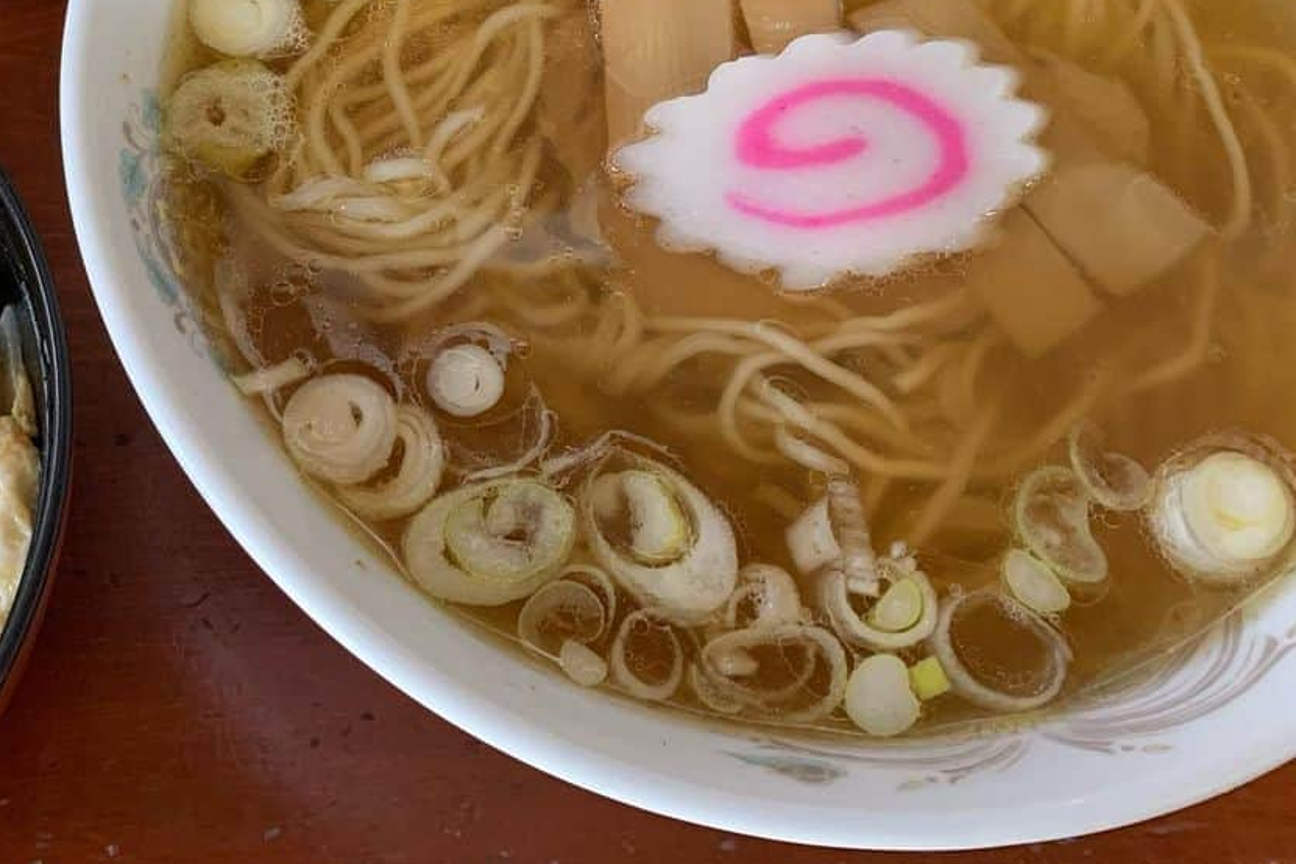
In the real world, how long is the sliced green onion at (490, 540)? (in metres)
0.022 m
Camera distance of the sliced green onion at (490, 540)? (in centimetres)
27.3 cm
